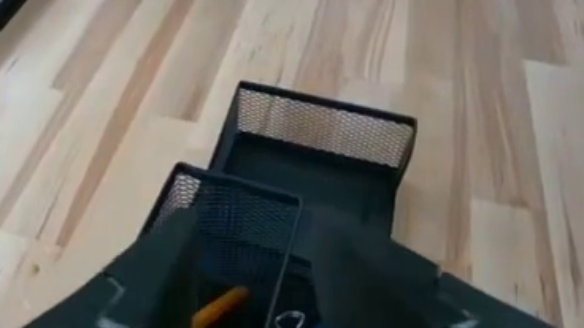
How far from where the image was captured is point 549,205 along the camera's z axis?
1.121ft

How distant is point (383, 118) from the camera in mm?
306

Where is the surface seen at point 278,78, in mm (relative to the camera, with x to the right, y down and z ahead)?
(-11, -65, 389)

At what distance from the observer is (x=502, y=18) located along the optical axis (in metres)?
0.459

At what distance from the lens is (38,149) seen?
323mm

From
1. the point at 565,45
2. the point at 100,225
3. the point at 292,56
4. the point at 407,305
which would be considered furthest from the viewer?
the point at 565,45

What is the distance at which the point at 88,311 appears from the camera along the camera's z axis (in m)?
0.059

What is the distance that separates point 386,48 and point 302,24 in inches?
2.79

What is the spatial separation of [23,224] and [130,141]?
8.7 centimetres

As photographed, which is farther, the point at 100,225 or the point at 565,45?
the point at 565,45

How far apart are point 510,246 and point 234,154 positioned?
173mm

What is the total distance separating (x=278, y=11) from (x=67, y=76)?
0.185 metres

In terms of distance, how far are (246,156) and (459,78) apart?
0.588ft

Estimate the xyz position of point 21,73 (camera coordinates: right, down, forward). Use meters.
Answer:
(-0.206, -0.069, 0.364)

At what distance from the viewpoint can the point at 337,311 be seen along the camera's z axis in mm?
93

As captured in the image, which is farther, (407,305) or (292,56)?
(292,56)

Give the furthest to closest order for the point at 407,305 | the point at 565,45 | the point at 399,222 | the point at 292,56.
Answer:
the point at 565,45 > the point at 292,56 > the point at 399,222 > the point at 407,305

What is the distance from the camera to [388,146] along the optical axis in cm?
31.9

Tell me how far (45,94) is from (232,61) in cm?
14.3

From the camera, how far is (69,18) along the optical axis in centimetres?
40.9

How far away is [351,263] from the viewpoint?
0.280ft

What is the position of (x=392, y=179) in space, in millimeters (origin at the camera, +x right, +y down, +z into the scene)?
(61, 9, 333)
